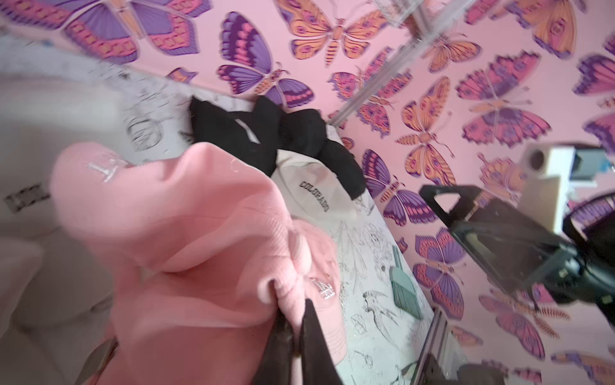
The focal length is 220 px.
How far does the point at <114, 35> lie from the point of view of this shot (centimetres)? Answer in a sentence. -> The range from the camera to the point at <114, 35> is 35.2 centimetres.
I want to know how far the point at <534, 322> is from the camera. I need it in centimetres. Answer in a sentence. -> The estimated depth of the point at <534, 322> from the camera is 57.7 centimetres.
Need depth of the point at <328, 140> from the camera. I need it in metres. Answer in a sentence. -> The point at <328, 140> has a depth from the camera of 0.606 metres.
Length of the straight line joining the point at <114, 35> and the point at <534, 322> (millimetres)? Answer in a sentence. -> A straight line from the point at <114, 35> to the point at <534, 322> would be 1117 millimetres long.
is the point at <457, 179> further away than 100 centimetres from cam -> no
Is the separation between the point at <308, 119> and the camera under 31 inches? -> yes
